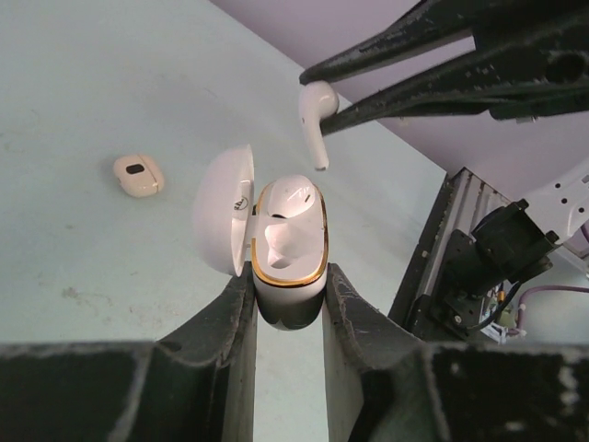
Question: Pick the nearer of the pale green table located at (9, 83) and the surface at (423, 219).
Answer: the pale green table located at (9, 83)

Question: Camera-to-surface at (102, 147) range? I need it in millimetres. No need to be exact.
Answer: 456mm

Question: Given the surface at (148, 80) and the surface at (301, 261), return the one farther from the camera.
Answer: the surface at (148, 80)

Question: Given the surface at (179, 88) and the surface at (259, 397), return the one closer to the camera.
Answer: the surface at (259, 397)

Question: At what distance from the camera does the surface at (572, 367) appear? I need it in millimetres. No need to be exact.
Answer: 33mm

